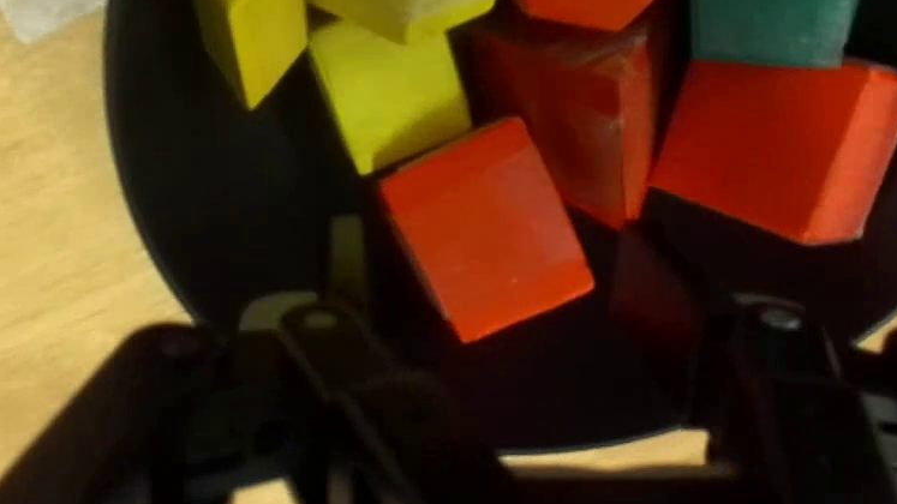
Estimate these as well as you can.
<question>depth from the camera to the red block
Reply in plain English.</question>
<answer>The camera depth at the red block is 18.4 cm.</answer>
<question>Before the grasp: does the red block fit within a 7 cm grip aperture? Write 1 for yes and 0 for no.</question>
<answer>1</answer>
